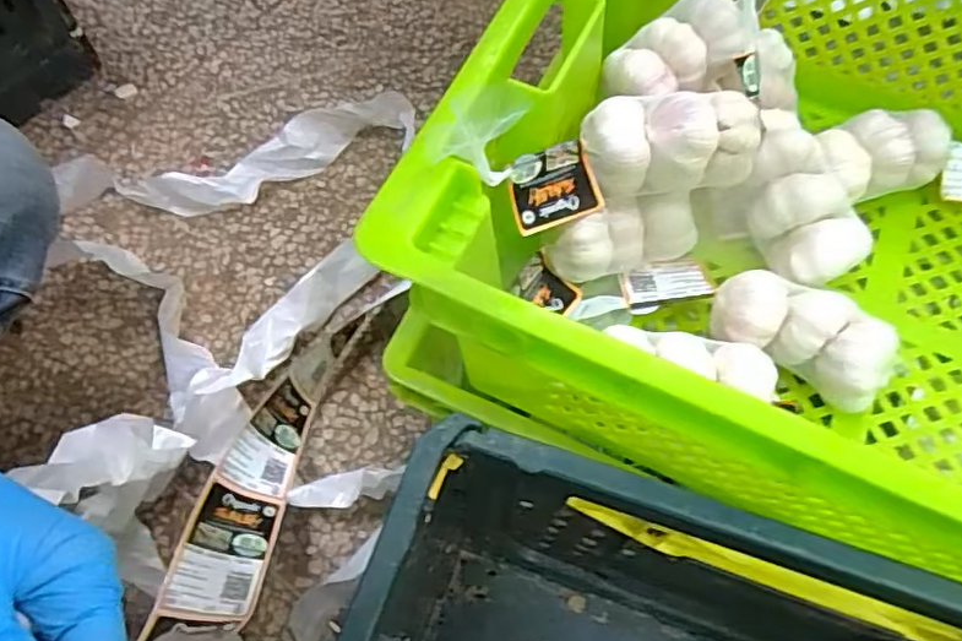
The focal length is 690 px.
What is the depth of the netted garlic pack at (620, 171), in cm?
44.5
